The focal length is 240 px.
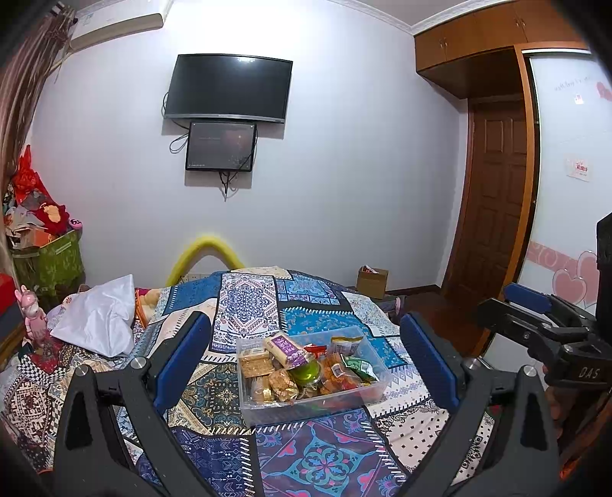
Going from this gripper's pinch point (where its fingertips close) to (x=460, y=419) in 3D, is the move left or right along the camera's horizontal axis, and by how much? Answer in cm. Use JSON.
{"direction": "right", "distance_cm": 4.5}

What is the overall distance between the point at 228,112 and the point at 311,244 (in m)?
1.005

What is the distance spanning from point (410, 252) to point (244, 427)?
76.73 inches

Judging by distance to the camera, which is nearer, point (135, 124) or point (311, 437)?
point (311, 437)

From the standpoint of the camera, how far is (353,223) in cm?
166.2

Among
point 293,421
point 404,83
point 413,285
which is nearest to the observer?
point 293,421

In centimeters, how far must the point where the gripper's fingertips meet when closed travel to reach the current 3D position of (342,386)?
29.7

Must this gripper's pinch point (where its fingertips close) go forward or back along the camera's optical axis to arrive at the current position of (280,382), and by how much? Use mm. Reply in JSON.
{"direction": "forward", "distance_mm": 173}

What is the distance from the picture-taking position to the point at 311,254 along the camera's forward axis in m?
1.635

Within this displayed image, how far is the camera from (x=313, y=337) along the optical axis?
456 mm

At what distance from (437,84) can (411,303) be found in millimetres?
2064

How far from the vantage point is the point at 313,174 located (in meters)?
1.460

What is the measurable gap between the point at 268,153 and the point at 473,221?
181.9cm

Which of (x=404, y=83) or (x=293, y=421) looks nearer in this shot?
(x=293, y=421)

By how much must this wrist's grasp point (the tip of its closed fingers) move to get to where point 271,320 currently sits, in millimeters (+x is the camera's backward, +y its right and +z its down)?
(-446, -89, 153)

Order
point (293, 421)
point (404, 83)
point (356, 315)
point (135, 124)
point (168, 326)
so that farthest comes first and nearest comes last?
point (404, 83)
point (135, 124)
point (356, 315)
point (168, 326)
point (293, 421)

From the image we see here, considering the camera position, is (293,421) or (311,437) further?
(293,421)

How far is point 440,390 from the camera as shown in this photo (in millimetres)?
68

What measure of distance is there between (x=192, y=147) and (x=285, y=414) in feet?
4.247

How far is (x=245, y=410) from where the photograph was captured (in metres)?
0.272

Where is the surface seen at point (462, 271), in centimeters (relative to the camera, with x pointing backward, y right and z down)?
(-186.2, 146.8, 23.3)

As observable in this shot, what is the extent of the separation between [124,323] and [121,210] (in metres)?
0.877

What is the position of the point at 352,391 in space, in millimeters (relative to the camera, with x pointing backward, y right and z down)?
(-314, 73, 227)

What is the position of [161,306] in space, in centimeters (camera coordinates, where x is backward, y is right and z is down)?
(-64.2, -47.1, 19.5)

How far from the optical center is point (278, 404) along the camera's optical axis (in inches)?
11.23

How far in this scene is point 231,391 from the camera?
364 mm

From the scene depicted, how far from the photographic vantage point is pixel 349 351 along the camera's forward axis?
43.9cm
